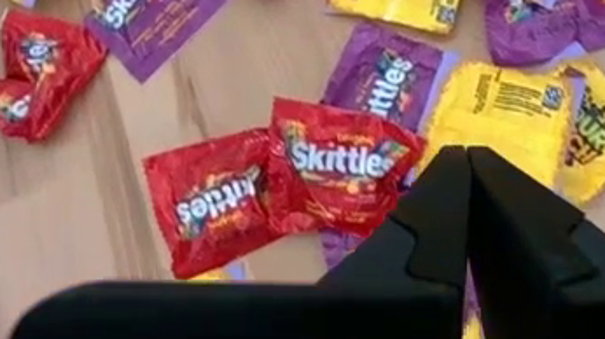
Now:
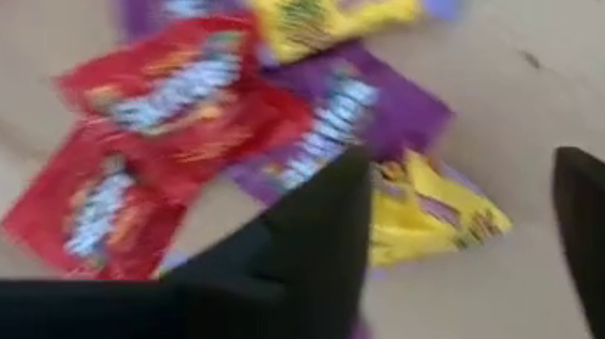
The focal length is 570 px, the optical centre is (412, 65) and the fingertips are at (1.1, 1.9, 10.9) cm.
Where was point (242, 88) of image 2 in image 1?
[381, 186]
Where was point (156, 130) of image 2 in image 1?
[307, 174]
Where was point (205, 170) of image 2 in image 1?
[311, 222]
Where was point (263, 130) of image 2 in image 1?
[371, 221]
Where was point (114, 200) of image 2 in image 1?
[234, 198]
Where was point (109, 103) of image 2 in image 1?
[292, 136]
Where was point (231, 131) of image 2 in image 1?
[354, 210]
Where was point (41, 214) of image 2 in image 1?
[177, 171]
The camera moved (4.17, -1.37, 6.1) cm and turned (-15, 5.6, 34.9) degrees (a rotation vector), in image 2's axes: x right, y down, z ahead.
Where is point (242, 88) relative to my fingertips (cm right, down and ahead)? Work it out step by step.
Same point in image 1: (381, 186)
Lens distortion: small
Corrected for the turn = (381, 186) rotated by (15, -5.6, -34.9) degrees = (359, 56)
Shift in x = 359 − 242 = 117 px
Pixels from centre = 359 − 412 = -53 px
Depth = (focal length × move right − pixels from centre × move ahead) / shift = (570 × 4.17 − (-53) × 6.1) / 117 = (2376.9 − (-323.3)) / 117 = 2700.2 / 117 = 23.1 cm
Right of the camera = (x − centre x) × depth / focal length = (242 − 412) × 23.1 / 570 = -6.9 cm
Down from the camera = (y − centre y) × depth / focal length = (88 − 65) × 23.1 / 570 = 0.9 cm
Offset = (right, down, depth) − fingertips = (-6.9, 0.9, 23.1) − (1.1, 1.9, 10.9) = (-8.0, -1.0, 12.2) cm
Between the fingers? no
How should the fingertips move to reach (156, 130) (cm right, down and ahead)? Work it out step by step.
Same point in image 1: (307, 174)
Lens distortion: small
Corrected for the turn = (307, 174) rotated by (15, -5.6, -34.9) degrees = (292, 89)
Shift in x = 292 − 156 = 136 px
Pixels from centre = 292 − 412 = -120 px
Depth = (focal length × move right − pixels from centre × move ahead) / shift = (570 × 4.17 − (-120) × 6.1) / 136 = (2376.9 − (-732)) / 136 = 3108.9 / 136 = 22.9 cm
Right of the camera = (x − centre x) × depth / focal length = (156 − 412) × 22.9 / 570 = -10.3 cm
Down from the camera = (y − centre y) × depth / focal length = (130 − 65) × 22.9 / 570 = 2.6 cm
Offset = (right, down, depth) − fingertips = (-10.3, 2.6, 22.9) − (1.1, 1.9, 10.9) = (-11.4, 0.7, 12.0) cm
Between the fingers? no
